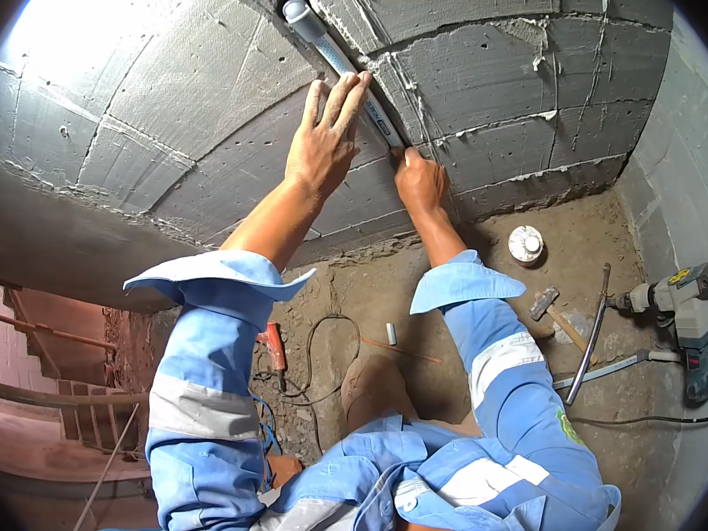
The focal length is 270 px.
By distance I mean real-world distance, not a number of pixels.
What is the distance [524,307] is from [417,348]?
0.351 meters

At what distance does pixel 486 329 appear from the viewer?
1.031ft

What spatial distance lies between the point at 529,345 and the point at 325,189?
1.091ft

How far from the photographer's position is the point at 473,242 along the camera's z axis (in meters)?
0.798

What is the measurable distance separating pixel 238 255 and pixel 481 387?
310 millimetres

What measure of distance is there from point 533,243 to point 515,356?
45.0cm

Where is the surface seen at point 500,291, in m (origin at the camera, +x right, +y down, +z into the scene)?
(0.197, 0.034, 0.327)

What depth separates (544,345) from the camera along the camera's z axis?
0.613 meters

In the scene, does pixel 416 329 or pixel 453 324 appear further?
pixel 416 329

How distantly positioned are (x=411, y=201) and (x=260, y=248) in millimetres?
261

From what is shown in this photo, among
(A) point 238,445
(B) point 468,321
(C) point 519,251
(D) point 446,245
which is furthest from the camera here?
(C) point 519,251

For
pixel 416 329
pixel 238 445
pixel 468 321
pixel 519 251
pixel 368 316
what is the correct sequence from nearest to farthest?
pixel 238 445 < pixel 468 321 < pixel 519 251 < pixel 416 329 < pixel 368 316

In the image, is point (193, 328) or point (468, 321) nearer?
point (193, 328)

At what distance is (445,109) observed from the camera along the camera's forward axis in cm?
34.7

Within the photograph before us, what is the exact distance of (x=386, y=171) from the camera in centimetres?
49.9

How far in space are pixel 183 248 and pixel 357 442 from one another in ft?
2.202

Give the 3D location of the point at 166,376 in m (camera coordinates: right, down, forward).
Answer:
(-0.155, 0.091, 0.171)

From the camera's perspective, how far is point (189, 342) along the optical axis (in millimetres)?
188

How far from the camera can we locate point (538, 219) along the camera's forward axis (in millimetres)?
676

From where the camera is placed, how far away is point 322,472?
21.0 cm

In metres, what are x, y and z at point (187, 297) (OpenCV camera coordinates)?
(-0.149, 0.028, 0.209)

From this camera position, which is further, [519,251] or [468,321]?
[519,251]

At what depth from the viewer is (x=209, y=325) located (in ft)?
0.657
